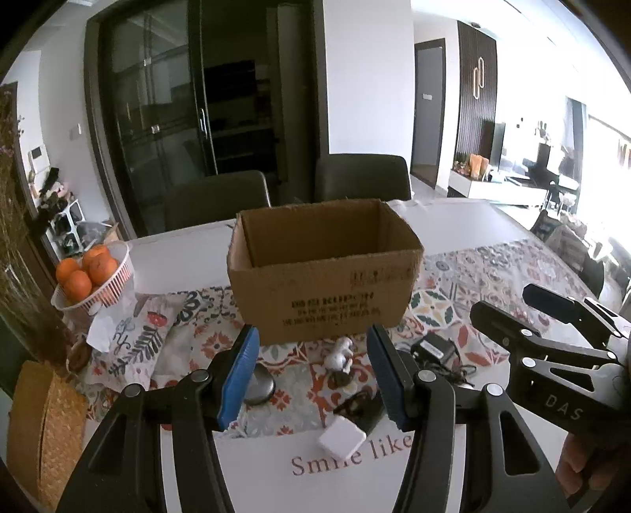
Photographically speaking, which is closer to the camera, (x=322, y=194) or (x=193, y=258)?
(x=193, y=258)

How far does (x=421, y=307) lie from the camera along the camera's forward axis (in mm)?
393

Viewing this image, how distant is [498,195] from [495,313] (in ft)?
10.080

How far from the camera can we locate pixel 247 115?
4.420 ft

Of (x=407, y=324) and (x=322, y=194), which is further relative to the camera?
(x=322, y=194)

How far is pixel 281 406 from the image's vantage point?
0.274 meters

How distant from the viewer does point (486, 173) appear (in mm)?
2046

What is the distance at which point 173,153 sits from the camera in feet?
4.194

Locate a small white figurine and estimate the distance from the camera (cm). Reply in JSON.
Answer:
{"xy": [339, 355], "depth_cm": 30.6}

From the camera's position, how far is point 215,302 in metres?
0.424

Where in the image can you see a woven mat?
(43,430)

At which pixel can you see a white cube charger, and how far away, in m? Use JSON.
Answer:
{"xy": [340, 436], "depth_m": 0.216}

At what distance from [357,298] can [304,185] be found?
5.143ft

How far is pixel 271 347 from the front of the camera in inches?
13.68

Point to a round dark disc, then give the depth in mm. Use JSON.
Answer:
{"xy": [258, 389], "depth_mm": 269}

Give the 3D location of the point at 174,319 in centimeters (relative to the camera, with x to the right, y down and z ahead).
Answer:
(-24.9, 9.3, 38.0)

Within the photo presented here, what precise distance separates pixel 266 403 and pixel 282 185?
5.395 feet

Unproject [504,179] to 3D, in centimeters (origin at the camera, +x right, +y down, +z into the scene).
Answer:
(242.3, -111.9, 219.9)

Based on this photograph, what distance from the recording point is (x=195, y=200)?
69.0cm

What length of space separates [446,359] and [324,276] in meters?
0.206

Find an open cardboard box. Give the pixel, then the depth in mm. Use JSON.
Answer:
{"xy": [323, 276], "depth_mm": 271}

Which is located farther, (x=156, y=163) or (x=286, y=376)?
(x=156, y=163)
